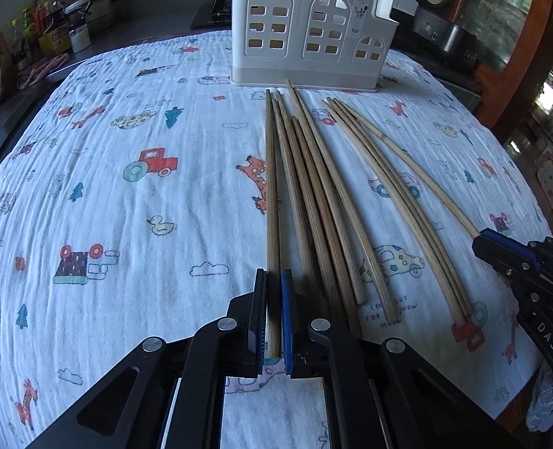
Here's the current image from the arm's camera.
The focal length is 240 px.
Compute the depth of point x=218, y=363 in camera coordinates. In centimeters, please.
5.9
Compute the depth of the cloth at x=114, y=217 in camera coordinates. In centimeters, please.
13.9
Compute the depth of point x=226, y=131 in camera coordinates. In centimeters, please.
19.1
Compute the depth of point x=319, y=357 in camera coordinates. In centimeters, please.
6.6
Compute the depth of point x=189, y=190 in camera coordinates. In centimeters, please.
15.6
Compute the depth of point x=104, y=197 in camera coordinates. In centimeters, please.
14.6
